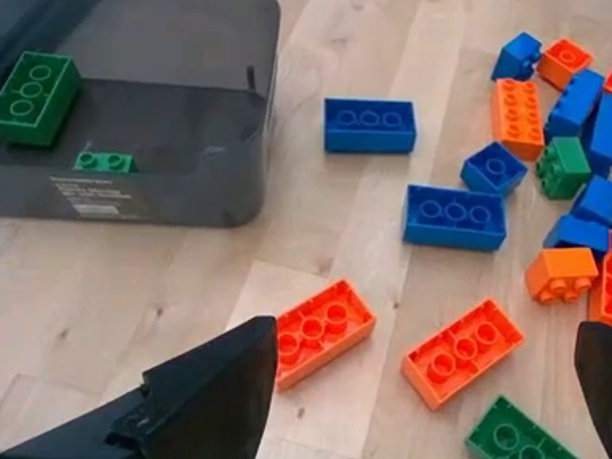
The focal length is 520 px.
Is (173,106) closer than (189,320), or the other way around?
(189,320)

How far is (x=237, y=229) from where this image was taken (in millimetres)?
348

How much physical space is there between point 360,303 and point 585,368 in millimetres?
199

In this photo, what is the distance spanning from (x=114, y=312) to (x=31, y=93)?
0.541 feet

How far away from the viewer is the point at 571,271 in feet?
0.955

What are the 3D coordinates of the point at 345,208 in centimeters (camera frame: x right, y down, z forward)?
(2.8, -1.4, 35.5)

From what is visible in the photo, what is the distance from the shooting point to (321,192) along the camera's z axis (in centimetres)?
36.3

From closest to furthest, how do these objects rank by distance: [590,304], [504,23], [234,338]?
[234,338], [590,304], [504,23]

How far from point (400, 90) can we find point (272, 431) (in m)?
0.277

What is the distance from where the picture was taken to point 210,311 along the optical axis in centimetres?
31.7

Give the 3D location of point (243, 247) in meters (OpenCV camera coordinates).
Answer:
(-0.038, 0.012, 0.340)

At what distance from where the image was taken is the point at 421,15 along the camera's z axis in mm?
469

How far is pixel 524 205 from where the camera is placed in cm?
35.4

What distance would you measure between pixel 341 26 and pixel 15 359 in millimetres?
346

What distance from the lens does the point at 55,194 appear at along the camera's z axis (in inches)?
12.57

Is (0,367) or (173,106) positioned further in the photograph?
(173,106)

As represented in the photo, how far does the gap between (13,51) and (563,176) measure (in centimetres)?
37.9

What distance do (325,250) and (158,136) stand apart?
0.486ft

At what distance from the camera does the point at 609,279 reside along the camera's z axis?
29.7 centimetres

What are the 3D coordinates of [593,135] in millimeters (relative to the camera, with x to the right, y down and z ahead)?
(206, -69, 349)

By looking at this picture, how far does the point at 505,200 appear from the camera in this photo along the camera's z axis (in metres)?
0.356

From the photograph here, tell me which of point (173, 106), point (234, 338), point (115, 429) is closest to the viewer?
point (115, 429)

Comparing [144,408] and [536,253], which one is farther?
[536,253]
